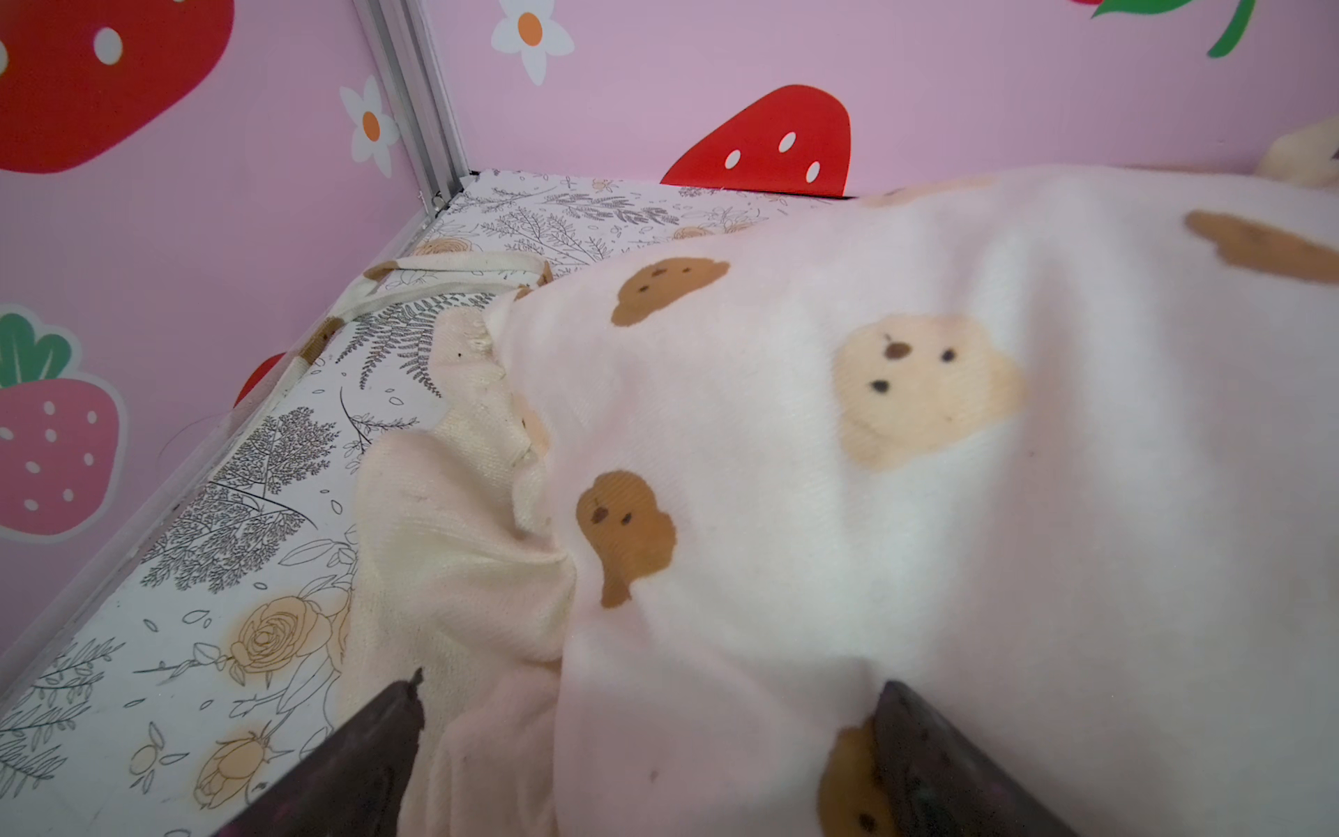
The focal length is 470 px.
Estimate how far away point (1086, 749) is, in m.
0.07
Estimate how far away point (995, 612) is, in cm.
8.4
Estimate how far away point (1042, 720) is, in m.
0.08
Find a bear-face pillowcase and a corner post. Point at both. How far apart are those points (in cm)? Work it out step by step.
Bear-face pillowcase: at (869, 471), depth ≈ 9.7 cm
Corner post: at (410, 93), depth ≈ 36.0 cm
Offset in the image plane ≈ 34.3 cm
Depth offset = 36.0 − 9.7 = 26.3 cm
Straight-line distance = √(offset in the image plane² + depth offset²) = √(34.3² + 26.3²) = 43.2 cm
